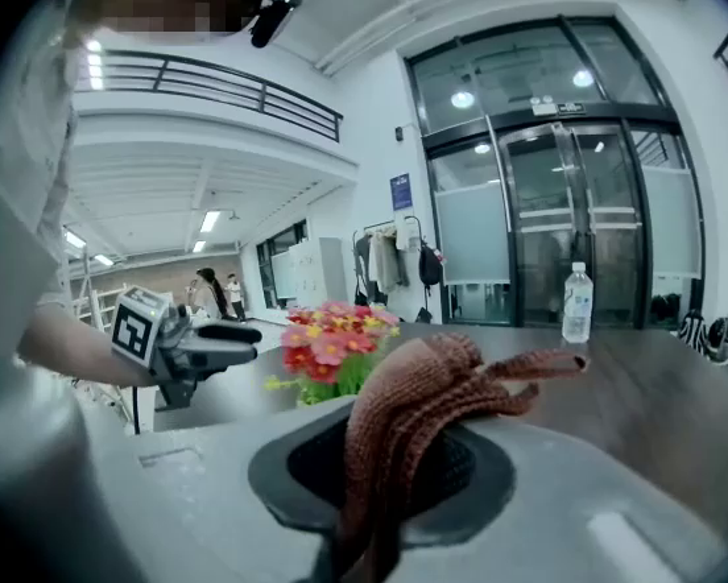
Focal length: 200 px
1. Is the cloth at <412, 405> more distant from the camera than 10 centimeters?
nope
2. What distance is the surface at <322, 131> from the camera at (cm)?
255 centimeters
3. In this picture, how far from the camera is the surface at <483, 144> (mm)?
1879 millimeters
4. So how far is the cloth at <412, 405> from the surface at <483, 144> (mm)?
2958 millimeters
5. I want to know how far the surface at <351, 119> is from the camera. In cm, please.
265 centimeters
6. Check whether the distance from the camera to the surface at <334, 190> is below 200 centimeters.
nope
